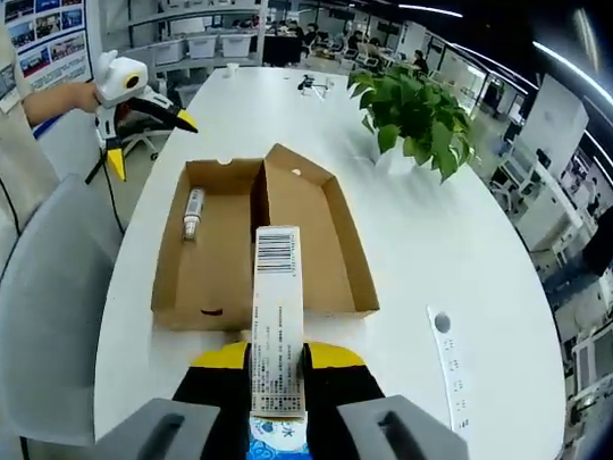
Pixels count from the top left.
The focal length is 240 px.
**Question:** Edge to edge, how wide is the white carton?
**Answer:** 2.7 centimeters

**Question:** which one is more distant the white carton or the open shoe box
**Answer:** the open shoe box

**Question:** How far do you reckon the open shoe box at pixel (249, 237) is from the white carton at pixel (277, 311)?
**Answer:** 31.0 centimeters

